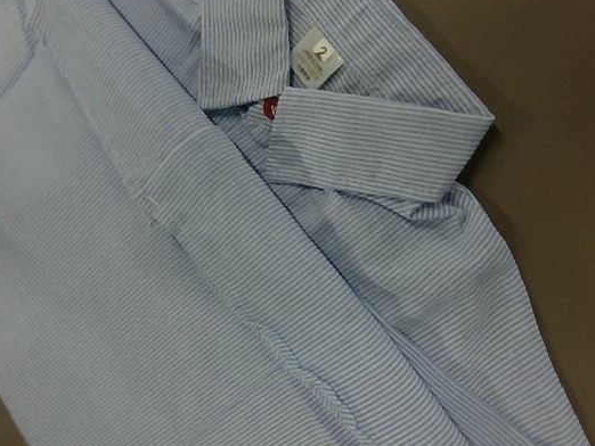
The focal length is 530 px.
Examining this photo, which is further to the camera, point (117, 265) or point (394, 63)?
point (117, 265)

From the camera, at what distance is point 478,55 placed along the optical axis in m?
0.245

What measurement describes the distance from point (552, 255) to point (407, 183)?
2.95 inches

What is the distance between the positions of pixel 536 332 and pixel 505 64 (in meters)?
0.128

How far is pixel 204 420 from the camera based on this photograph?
325mm

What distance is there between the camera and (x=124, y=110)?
311 millimetres

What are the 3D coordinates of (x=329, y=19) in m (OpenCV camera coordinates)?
(0.017, -0.104, 0.266)

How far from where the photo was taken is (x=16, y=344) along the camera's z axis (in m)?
0.386

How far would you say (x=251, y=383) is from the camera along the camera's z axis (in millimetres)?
312

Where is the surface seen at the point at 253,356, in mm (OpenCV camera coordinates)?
(-25, 78, 310)

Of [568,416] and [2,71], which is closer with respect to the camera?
[568,416]

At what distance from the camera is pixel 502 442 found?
0.848 ft

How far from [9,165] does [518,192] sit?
32.1cm

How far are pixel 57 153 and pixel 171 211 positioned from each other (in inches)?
3.93

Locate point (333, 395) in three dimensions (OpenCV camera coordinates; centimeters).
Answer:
(1.9, 8.9, 27.6)

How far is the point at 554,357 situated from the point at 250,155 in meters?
0.186

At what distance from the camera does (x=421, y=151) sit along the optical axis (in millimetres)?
254

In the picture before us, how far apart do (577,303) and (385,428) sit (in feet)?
0.364

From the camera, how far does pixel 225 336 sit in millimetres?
316

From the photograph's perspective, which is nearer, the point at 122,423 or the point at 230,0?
the point at 230,0

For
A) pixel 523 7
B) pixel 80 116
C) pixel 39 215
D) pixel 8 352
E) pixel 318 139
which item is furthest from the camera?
pixel 8 352

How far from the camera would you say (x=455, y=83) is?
0.247 meters

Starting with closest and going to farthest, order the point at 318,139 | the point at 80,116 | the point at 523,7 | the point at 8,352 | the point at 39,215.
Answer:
the point at 523,7
the point at 318,139
the point at 80,116
the point at 39,215
the point at 8,352
